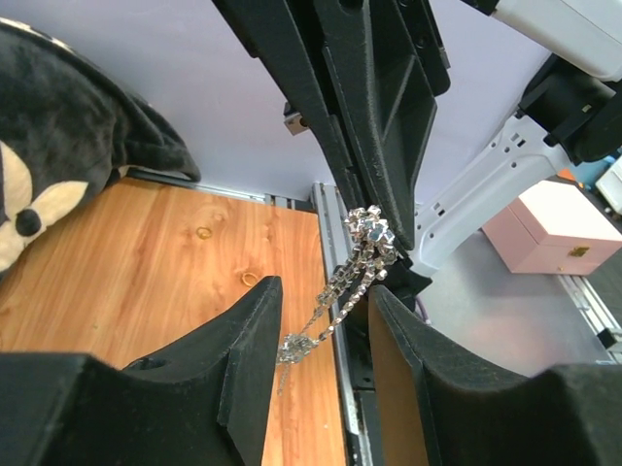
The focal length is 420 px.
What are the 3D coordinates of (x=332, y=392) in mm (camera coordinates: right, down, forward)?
(26, 191, 497)

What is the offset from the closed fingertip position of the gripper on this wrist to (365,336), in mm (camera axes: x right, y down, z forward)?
(68, 118, 406)

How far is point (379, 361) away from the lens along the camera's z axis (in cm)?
10.8

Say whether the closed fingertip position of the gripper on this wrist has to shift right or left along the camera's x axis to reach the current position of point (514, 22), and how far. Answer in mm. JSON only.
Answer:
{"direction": "right", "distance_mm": 138}

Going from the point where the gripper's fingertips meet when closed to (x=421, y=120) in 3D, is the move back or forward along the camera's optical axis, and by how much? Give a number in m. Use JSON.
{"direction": "forward", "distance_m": 0.021}

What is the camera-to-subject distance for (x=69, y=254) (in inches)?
20.60

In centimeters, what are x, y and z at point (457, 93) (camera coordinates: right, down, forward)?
(24.5, -23.3, 69.2)

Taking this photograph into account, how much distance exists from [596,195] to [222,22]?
376.7cm

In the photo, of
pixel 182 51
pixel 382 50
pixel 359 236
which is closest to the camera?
pixel 359 236

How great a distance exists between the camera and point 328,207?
758 millimetres

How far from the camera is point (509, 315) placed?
69.4 cm

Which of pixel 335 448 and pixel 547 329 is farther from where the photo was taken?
pixel 547 329

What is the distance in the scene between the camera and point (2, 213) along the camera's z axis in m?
0.42

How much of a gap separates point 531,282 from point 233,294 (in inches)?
22.28

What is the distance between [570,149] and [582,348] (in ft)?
1.53

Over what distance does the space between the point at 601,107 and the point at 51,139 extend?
1.808ft

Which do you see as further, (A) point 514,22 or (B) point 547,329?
(B) point 547,329

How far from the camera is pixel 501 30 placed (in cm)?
62.9

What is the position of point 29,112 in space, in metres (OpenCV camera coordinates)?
(-0.290, -0.125, 0.440)

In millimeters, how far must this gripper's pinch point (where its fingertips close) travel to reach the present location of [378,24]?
101

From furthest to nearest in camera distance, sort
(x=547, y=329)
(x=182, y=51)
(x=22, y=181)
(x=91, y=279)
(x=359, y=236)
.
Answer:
1. (x=547, y=329)
2. (x=182, y=51)
3. (x=91, y=279)
4. (x=22, y=181)
5. (x=359, y=236)

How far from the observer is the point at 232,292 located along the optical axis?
558mm

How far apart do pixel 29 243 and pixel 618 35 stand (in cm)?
58.9

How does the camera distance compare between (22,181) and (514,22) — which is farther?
(22,181)

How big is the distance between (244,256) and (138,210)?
0.17 metres

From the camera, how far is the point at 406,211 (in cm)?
14.2

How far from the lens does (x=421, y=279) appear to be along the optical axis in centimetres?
48.2
